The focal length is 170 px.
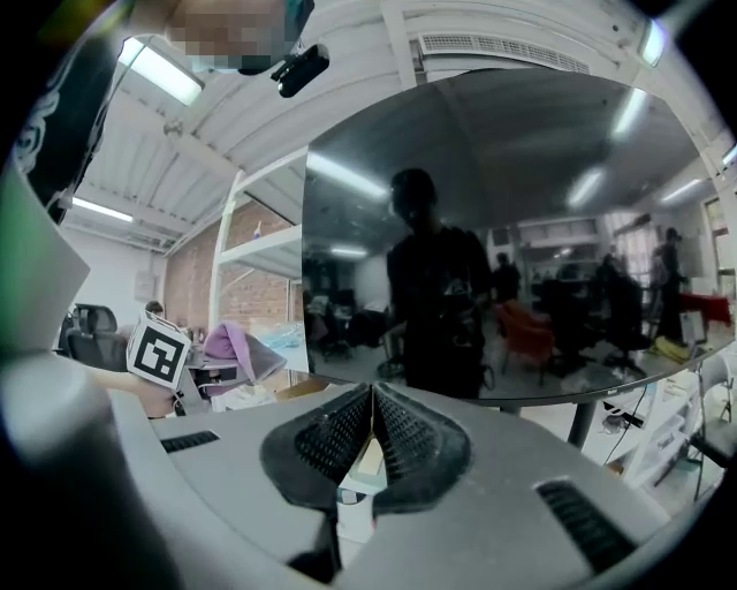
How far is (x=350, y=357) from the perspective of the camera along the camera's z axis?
34.9cm

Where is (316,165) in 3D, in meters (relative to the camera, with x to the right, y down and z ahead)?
(-0.164, -0.380, 0.406)

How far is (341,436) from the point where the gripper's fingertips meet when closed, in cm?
3.7

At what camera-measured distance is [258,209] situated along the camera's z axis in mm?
1574

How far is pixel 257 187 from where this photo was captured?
0.755 metres

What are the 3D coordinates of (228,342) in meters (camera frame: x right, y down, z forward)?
(-0.226, 0.067, 0.220)

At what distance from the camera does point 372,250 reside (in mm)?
323

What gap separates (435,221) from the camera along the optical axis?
0.264m

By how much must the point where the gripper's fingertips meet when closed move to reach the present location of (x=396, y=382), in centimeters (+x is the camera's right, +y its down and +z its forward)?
(4.8, 9.8, 19.4)

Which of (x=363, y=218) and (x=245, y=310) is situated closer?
(x=363, y=218)

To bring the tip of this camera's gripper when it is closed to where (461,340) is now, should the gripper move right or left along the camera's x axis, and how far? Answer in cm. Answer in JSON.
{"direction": "right", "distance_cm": 14.1}

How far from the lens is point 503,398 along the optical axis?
0.211 meters

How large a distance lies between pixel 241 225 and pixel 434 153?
7.342 ft

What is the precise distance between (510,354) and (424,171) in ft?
1.110

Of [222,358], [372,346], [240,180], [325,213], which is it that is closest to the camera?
[222,358]

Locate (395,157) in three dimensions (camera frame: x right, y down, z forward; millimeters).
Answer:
(43, -290, 294)

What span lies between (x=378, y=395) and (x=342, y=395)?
24mm

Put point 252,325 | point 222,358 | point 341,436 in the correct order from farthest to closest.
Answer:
point 252,325 → point 222,358 → point 341,436

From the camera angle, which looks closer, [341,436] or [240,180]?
[341,436]

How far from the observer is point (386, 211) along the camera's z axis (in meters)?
0.307

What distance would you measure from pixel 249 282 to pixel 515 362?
195.2cm

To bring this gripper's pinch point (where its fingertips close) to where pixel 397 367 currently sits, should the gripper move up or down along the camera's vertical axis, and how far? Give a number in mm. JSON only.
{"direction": "down", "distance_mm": 68}

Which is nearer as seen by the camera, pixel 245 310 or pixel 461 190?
pixel 461 190

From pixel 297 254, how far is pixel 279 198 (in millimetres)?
518

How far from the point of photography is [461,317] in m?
0.249

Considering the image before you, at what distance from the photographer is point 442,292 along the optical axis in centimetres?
26.2

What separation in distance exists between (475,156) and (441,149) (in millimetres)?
64
